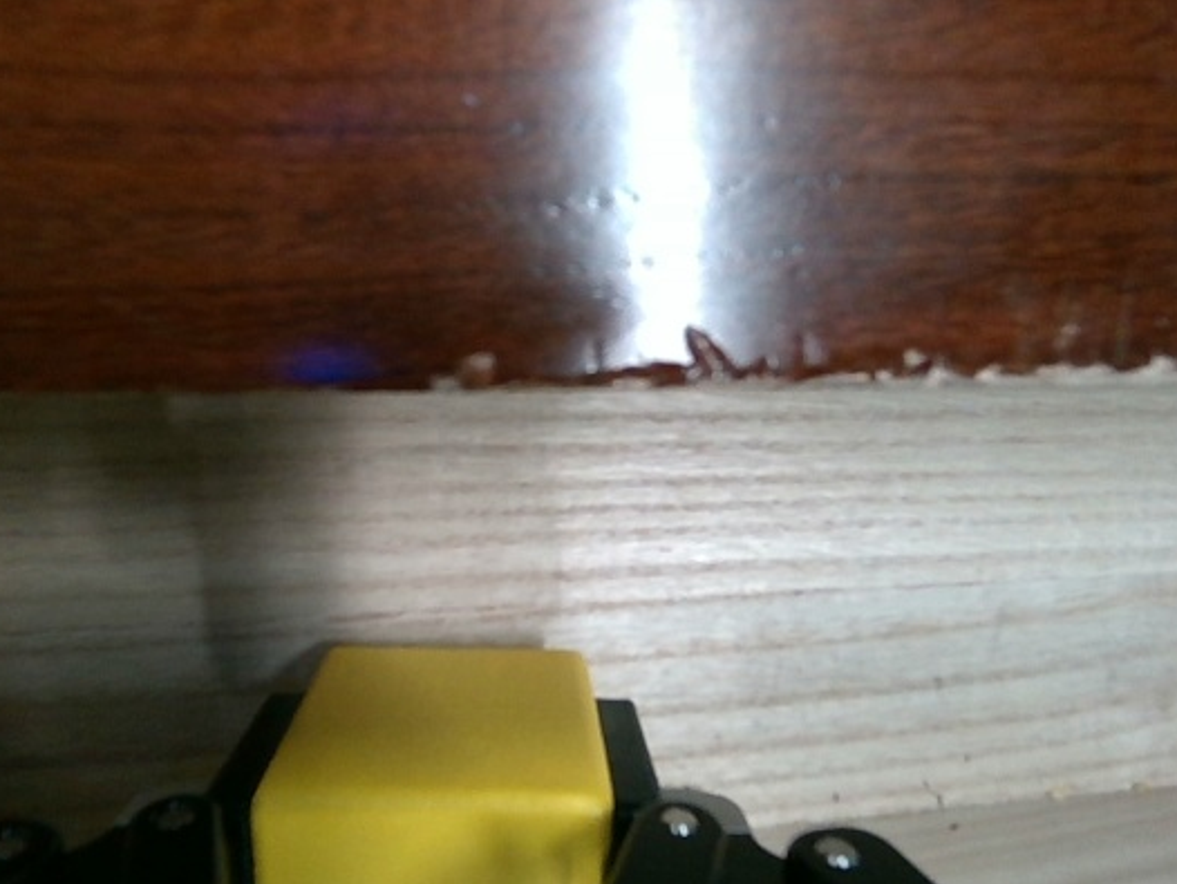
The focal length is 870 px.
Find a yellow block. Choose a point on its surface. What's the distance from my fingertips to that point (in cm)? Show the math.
Where the fingertips would meet: pixel (456, 746), depth ~ 16.4 cm
Yellow block: pixel (435, 795), depth ~ 11.9 cm
Forward = object depth - fingertip depth = 11.9 - 16.4 = -4.5 cm
Right of the fingertips ~ 0.0 cm
Down from the fingertips ~ -0.9 cm
Straight-line distance = sqrt(forward**2 + right**2 + down**2) = sqrt((-4.5)**2 + 0.0**2 + (-0.9)**2) = 4.6 cm
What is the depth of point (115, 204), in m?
0.075
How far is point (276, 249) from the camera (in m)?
0.077
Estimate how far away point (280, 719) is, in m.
0.147
